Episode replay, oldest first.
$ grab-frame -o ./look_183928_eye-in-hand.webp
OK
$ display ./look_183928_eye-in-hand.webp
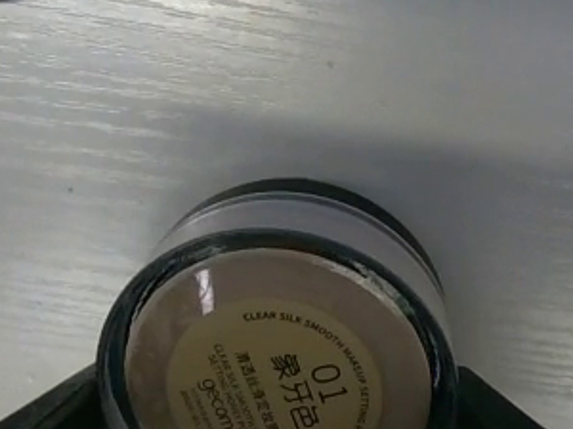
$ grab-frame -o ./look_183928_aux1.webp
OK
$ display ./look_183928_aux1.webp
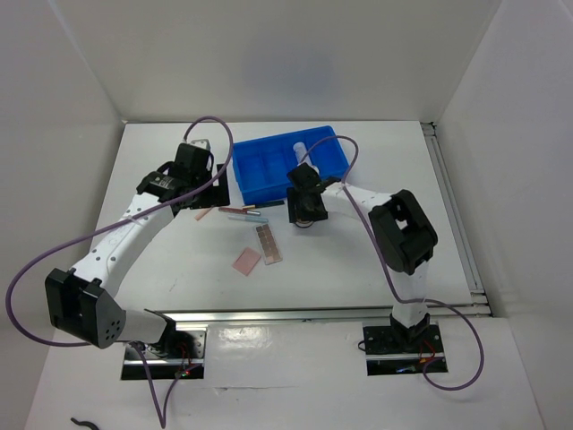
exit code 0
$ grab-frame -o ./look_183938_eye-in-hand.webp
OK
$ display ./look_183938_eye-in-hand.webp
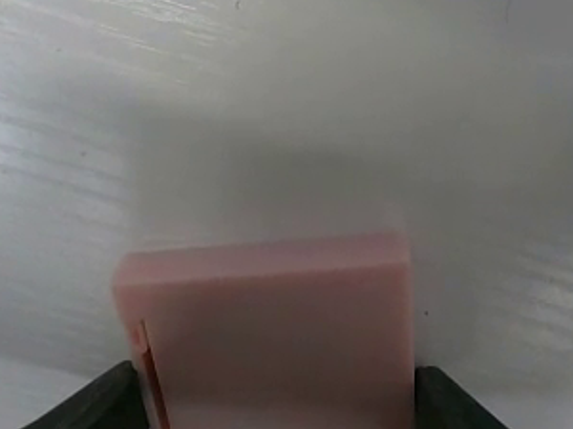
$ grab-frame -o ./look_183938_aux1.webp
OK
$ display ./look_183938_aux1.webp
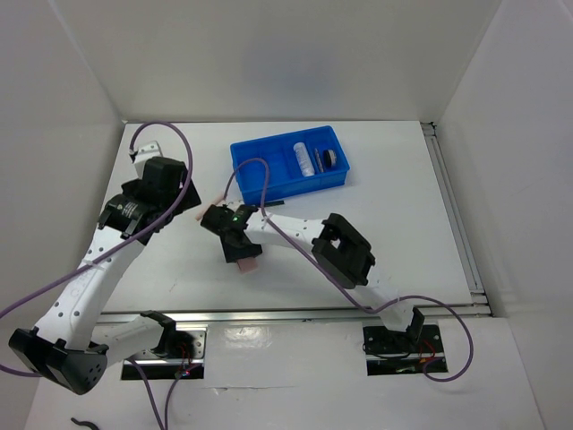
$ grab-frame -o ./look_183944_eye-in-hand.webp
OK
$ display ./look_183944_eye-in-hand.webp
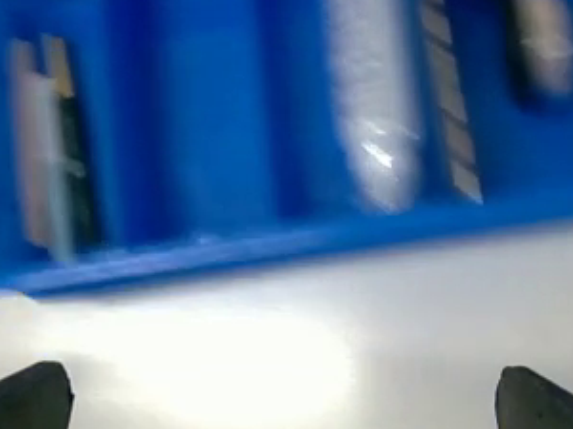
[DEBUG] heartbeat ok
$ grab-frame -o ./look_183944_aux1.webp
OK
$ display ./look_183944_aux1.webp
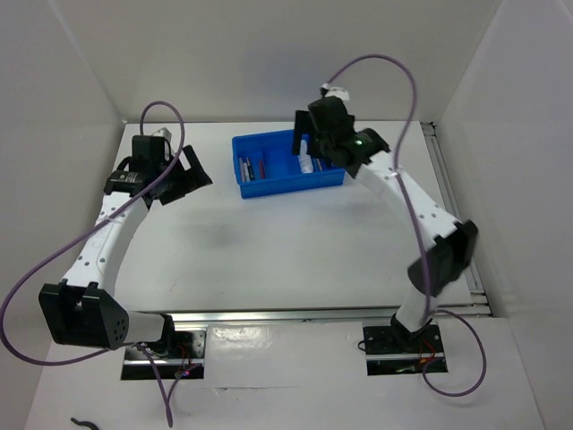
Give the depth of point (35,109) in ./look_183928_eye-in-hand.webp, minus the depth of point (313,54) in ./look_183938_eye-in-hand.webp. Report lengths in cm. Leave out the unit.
2.3

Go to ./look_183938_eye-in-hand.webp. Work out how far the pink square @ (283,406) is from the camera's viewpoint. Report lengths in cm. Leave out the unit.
13.4

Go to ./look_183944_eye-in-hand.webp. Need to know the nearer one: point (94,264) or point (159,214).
point (94,264)

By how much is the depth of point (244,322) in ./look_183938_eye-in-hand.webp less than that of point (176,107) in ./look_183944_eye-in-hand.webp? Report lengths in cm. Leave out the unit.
32.5

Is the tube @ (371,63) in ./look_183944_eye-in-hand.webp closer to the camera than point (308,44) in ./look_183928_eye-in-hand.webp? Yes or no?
no

